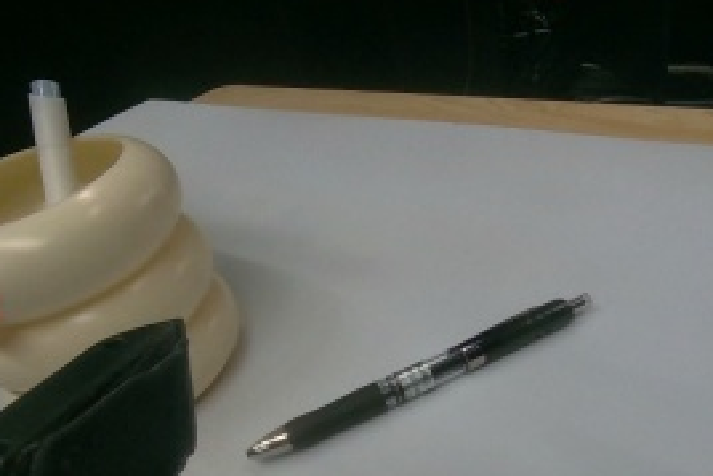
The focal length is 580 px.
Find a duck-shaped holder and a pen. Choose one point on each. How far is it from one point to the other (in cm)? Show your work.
Duck-shaped holder: at (35, 275), depth ≈ 18.4 cm
Pen: at (546, 317), depth ≈ 23.8 cm
Gap in the image plane ≈ 17.6 cm
Depth gap = 23.8 − 18.4 = 5.4 cm
Distance = √(gap in the image plane² + depth gap²) = √(17.6² + 5.4²) = 18.4 cm
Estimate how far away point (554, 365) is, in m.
0.227
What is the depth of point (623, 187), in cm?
32.0
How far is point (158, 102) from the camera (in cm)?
62.6
